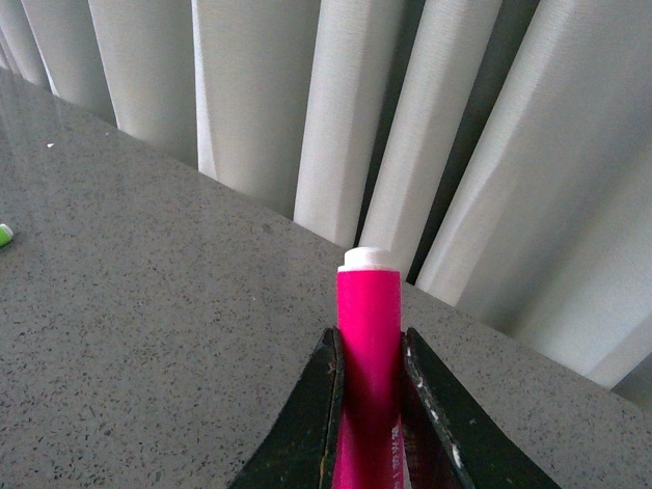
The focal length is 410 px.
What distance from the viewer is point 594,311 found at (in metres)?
0.292

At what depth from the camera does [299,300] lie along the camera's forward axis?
0.319m

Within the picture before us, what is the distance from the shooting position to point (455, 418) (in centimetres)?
6.8

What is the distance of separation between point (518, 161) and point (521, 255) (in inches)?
3.90

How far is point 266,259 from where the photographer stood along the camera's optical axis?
0.351 metres

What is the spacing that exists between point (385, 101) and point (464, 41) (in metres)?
0.070

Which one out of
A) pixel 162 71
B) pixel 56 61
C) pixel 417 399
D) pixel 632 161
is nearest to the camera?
pixel 417 399

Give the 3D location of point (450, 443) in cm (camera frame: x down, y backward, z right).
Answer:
(3.1, -6.3, 1.9)

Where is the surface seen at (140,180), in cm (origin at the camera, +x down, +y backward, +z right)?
(-6.4, -41.0, -18.4)

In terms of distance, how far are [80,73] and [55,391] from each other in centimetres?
40.0

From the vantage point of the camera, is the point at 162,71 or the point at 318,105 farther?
the point at 162,71

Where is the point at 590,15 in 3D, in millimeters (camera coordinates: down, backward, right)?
(-108, -194, 124)

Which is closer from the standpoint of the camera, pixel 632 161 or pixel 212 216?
pixel 632 161

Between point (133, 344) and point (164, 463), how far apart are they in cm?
8.4

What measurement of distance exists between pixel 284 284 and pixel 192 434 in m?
0.133

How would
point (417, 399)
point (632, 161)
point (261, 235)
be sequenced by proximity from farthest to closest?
point (261, 235), point (632, 161), point (417, 399)

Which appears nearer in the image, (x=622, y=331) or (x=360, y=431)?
(x=360, y=431)

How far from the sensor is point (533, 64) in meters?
0.214

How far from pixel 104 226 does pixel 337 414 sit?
13.44 inches

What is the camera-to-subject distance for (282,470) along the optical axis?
0.058 metres

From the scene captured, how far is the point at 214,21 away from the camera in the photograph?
323 mm

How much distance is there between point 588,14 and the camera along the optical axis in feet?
0.633

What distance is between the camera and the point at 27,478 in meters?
0.203
